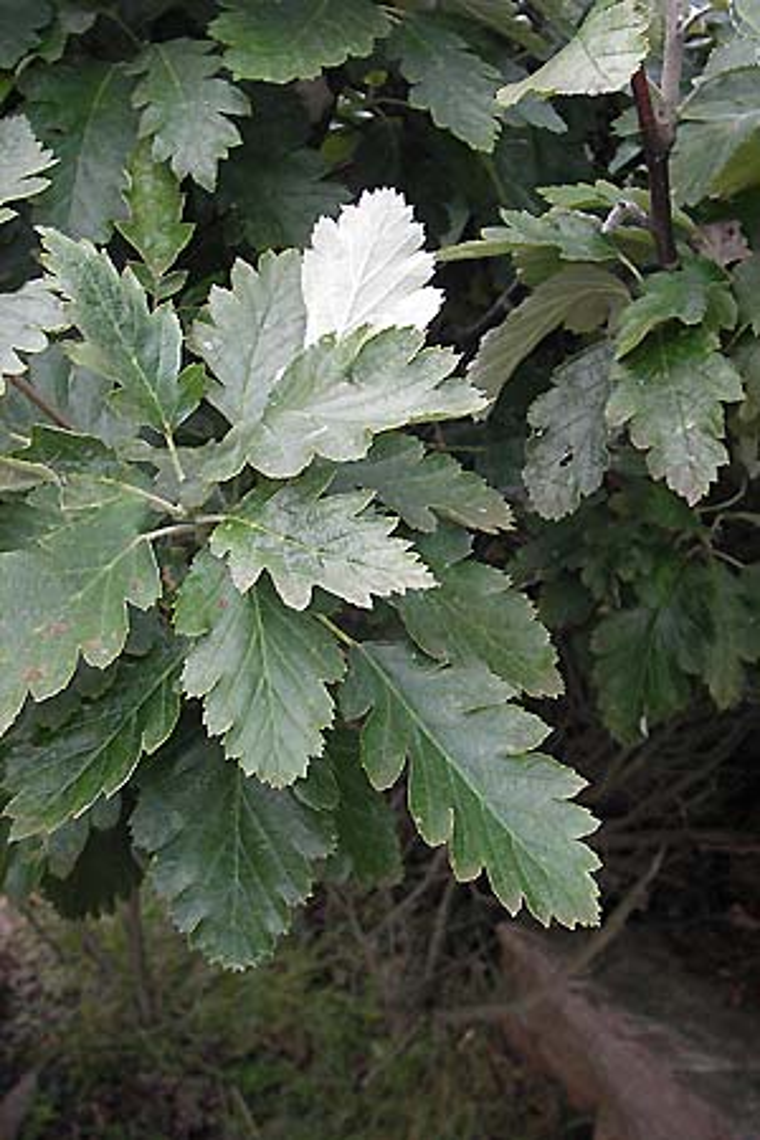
### Work out how far the thin brown stick @ (657, 173) is from the green leaf @ (477, 779). Report lengths in centimetres. Just the number.
20.0

### Point (601, 307) further away than the green leaf @ (477, 779)?
Yes

### Which one is deeper in the image, point (343, 135) or point (705, 406)?
point (343, 135)

